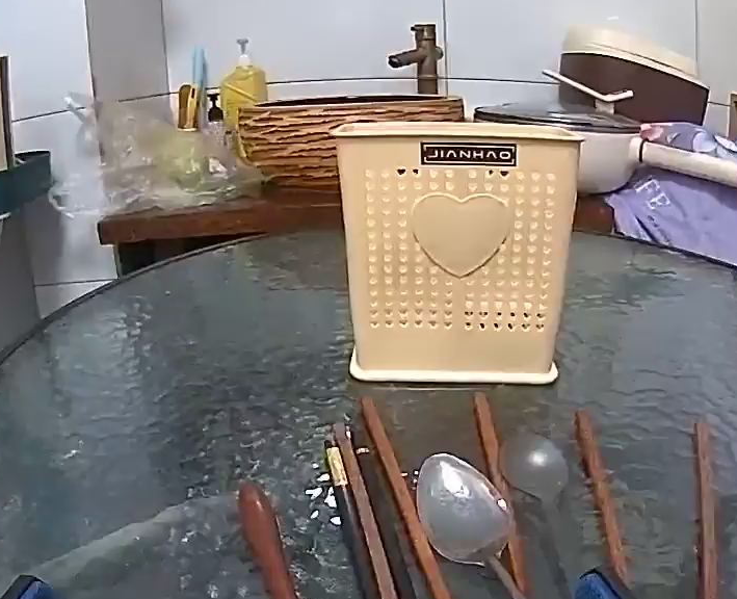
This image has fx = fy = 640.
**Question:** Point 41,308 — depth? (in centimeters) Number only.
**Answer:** 104

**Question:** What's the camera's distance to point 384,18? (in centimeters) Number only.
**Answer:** 126

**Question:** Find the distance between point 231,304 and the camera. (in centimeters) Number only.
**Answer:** 55

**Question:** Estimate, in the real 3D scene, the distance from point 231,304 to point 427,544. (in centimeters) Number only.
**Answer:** 35

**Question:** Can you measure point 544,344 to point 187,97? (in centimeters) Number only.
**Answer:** 108

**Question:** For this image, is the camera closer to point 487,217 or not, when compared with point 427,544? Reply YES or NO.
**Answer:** NO

